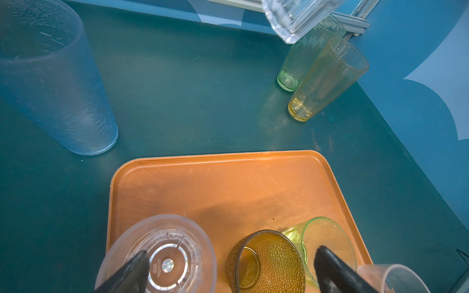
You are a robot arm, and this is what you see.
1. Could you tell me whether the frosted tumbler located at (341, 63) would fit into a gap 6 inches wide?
yes
